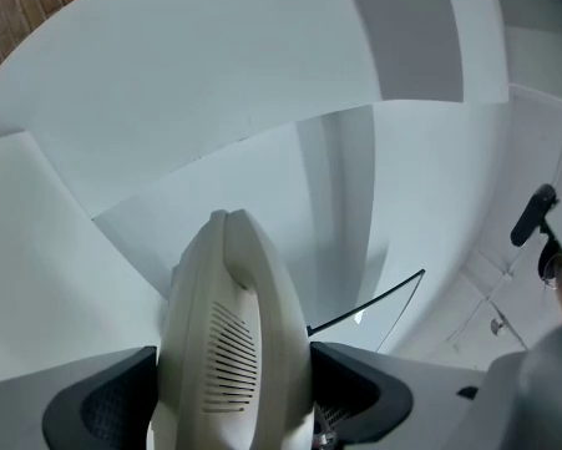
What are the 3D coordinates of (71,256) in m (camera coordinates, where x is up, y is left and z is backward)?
(-0.037, 0.334, -0.187)

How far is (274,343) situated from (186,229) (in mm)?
564

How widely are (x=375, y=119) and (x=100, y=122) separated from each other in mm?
579

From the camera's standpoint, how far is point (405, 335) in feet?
5.64

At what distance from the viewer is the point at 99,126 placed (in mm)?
215

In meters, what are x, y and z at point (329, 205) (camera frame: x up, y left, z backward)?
(0.074, -0.177, -0.703)

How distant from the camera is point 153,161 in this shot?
0.28 metres

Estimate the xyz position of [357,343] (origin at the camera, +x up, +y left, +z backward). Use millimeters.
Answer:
(-548, -391, -794)

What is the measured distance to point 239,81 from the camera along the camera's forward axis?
11.28 inches

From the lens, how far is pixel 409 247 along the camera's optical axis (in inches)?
30.71

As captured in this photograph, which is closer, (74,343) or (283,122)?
(74,343)

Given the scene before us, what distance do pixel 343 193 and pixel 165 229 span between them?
0.62 meters

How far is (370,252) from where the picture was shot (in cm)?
68.2

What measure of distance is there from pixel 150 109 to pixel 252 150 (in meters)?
0.30

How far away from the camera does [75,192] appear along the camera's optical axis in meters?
0.23

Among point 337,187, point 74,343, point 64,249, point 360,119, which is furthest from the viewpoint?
point 337,187

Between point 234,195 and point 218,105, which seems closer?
point 218,105

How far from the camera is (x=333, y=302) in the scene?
1.04 metres

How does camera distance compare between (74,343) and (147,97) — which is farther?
(147,97)

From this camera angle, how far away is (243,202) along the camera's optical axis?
57.9 cm

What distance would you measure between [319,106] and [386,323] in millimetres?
914

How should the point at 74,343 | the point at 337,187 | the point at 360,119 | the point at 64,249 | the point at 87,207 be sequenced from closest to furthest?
the point at 74,343 < the point at 64,249 < the point at 87,207 < the point at 360,119 < the point at 337,187

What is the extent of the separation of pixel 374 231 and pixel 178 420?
692 mm
